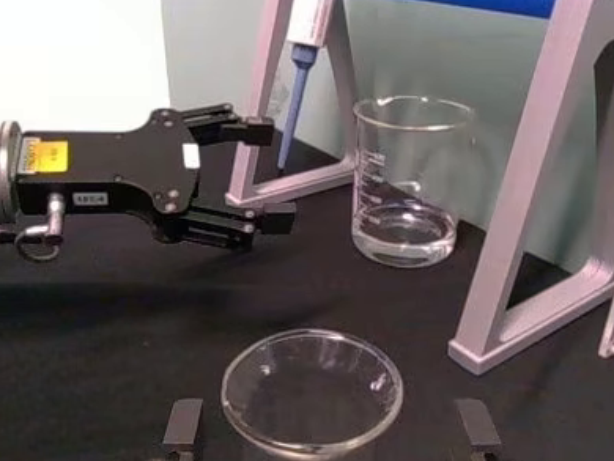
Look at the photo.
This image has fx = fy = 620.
Which has more distance from the camera: the surface at column 391, row 36 or the surface at column 106, row 386?
Answer:
surface at column 391, row 36
depth of the surface at column 48, row 417
In centimeters, please. Digits only.
Answer:
34.1
Depth reading at the surface at column 540, row 452 in centimeters? Digits only.
Answer:
32.3
Based on this photo, what's the distance between the surface at column 540, row 452 and the surface at column 534, row 202 in centimeters? Digits only.
Answer:
13.3
